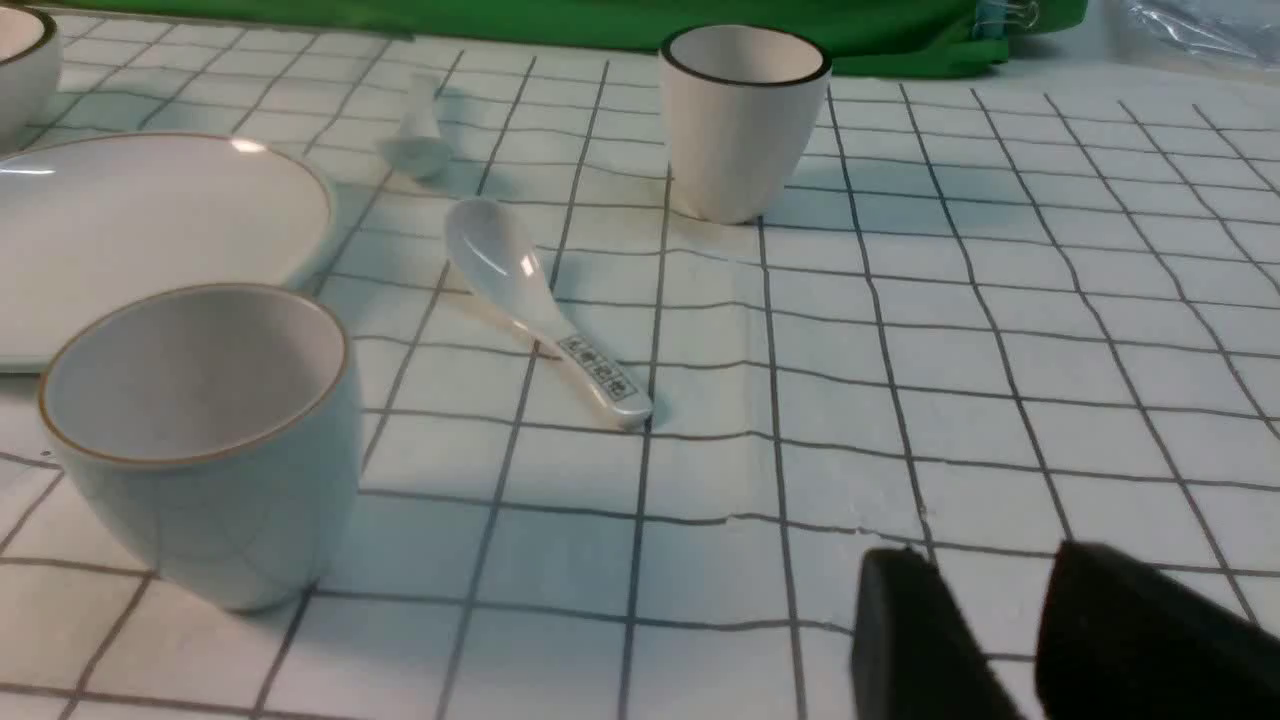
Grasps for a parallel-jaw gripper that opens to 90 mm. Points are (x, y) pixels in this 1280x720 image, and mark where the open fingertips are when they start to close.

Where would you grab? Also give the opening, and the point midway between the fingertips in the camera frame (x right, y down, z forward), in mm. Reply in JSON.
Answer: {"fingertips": [[460, 345], [605, 302]], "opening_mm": 66, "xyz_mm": [-51, -22, 377]}

